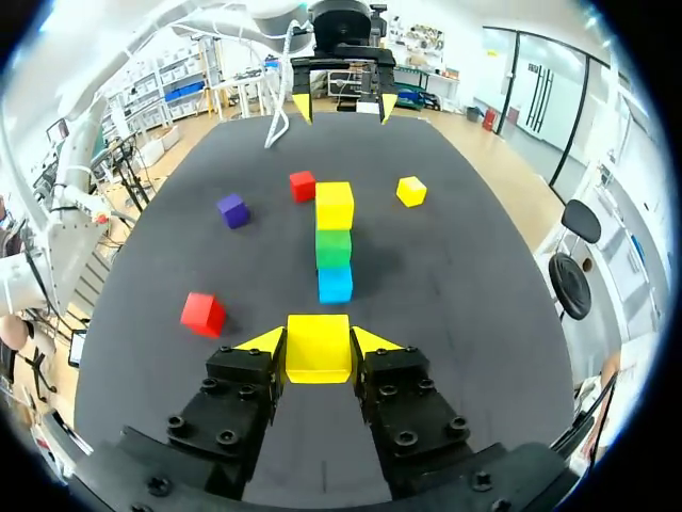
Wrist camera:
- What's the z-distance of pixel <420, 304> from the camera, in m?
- It's 0.215 m away.
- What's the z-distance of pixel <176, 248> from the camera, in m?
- It's 0.262 m away.
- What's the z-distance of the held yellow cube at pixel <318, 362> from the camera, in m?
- It's 0.087 m away.
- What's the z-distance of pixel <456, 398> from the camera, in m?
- It's 0.148 m away.
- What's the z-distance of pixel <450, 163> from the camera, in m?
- It's 0.408 m away.
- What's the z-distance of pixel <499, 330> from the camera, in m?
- It's 0.186 m away.
